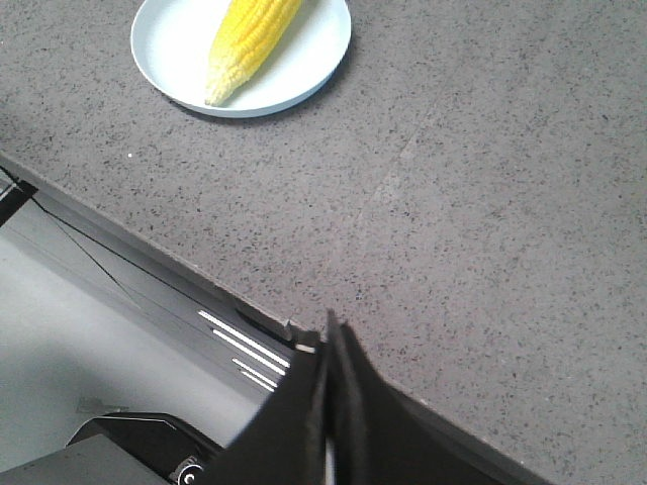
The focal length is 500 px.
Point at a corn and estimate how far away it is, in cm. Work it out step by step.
Position in the image: (253, 27)
Opposite edges: (218, 29), (265, 59)
Apparent size = sqrt((265 - 218)^2 + (59 - 29)^2) = 56 px
Actual size: about 4.3 cm
Depth = focal length * actual size / apparent size = 500 * 4.3 / 56 = 38.4 cm
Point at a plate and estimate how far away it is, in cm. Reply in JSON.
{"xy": [174, 30], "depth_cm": 44.0}
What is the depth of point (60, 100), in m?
0.410
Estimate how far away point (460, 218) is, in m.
0.357
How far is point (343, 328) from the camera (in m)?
0.112
